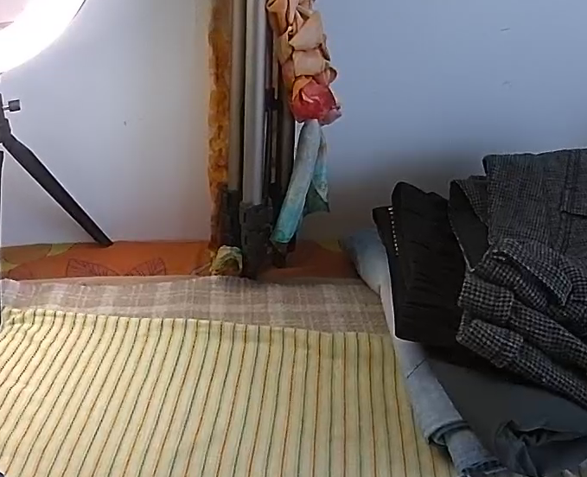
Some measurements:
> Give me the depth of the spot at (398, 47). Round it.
Close to 0.46 meters.
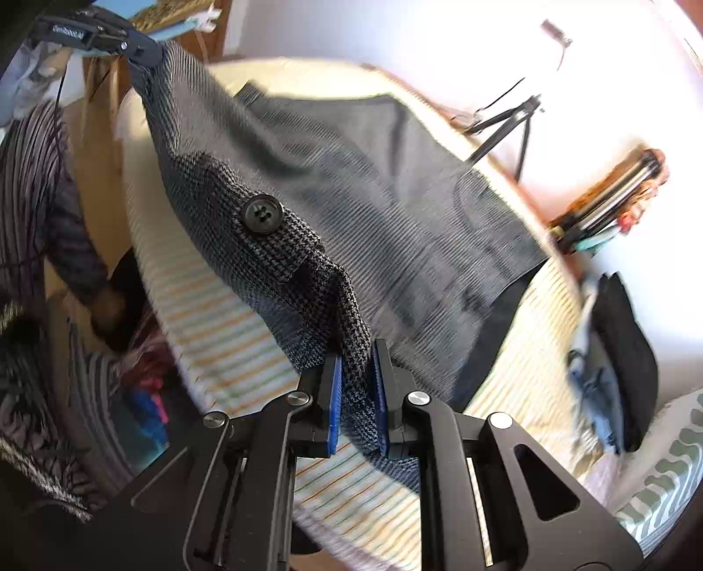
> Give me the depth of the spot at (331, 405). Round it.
Close to 0.08 meters.
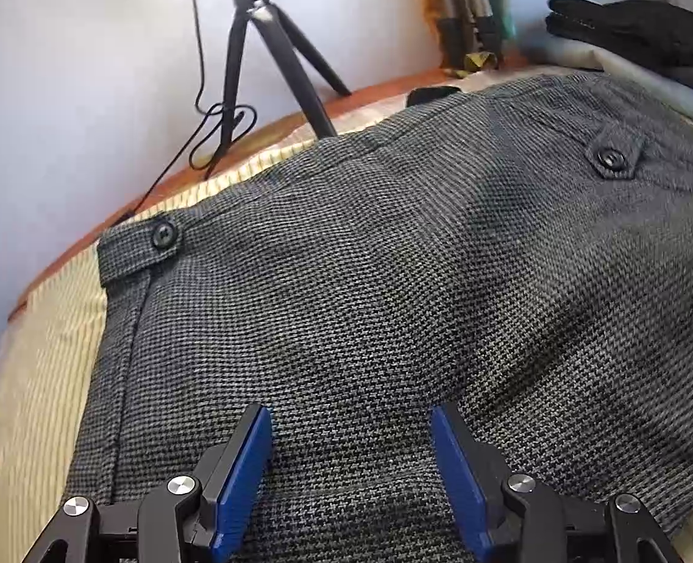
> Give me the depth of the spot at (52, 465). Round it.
Close to 0.14 meters.
